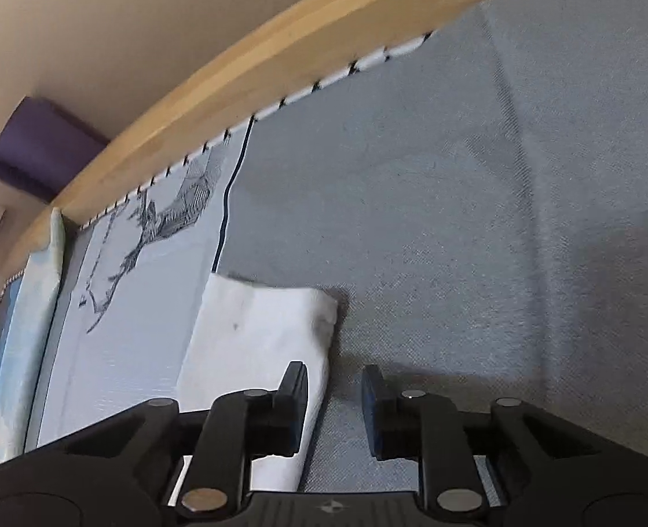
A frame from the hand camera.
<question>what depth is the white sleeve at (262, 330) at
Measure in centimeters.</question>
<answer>19 centimeters</answer>
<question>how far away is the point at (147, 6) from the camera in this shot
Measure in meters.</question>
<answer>0.64 meters</answer>
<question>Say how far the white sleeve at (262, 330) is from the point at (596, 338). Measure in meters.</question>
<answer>0.14 meters</answer>
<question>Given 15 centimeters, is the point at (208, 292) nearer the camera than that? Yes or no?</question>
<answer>No</answer>
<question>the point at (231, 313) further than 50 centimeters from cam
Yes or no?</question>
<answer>No</answer>
